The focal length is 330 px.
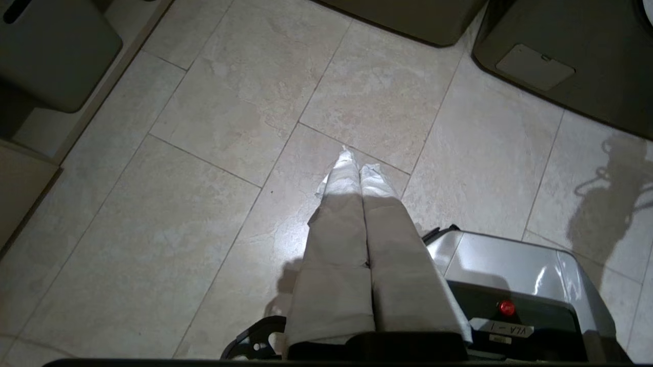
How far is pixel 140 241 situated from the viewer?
2.857 ft

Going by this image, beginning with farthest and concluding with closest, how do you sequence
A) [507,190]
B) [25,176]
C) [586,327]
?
[507,190]
[25,176]
[586,327]

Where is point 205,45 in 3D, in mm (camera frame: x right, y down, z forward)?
(-368, -417, 1014)

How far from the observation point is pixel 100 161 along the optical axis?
2.999 feet

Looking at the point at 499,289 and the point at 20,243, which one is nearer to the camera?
the point at 499,289

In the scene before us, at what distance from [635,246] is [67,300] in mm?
1520

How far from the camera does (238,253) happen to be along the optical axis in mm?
875

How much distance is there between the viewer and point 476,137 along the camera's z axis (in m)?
0.979

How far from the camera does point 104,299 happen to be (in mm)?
835

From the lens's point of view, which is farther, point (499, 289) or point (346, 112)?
point (346, 112)

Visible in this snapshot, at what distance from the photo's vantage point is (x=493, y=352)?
602 mm

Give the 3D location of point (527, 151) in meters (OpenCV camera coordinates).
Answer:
(0.586, -0.092, 0.973)

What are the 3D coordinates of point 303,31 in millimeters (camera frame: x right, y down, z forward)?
(-72, -472, 1042)

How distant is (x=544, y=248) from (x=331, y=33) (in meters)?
0.827

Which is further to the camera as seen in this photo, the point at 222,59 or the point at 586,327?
the point at 222,59

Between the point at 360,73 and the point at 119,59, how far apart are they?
26.94 inches

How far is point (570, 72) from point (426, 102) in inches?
14.54

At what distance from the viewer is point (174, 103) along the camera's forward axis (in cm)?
96.5

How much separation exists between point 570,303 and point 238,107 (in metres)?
0.913

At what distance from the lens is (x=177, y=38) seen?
3.333 ft

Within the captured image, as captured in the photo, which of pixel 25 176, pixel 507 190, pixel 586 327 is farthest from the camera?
pixel 507 190

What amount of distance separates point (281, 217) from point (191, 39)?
0.613 meters

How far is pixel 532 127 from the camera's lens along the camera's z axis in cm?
99.2
